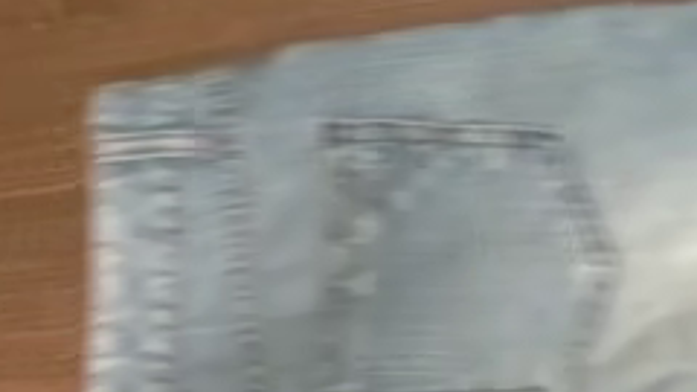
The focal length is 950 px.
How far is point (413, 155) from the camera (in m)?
0.423
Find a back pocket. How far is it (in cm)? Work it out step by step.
Position in the image: (471, 256)
Edges: (330, 266), (615, 275)
Span in pixels = √((615 − 330)² + (275 − 266)²) = 285 px
Real span ≈ 12.3 cm
Distance from the camera = focal length × real span / span in pixels = 950 × 12.3 / 285 = 41.0 cm
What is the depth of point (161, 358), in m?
0.429
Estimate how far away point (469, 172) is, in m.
0.419
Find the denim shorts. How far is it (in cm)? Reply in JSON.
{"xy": [614, 291], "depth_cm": 40.5}
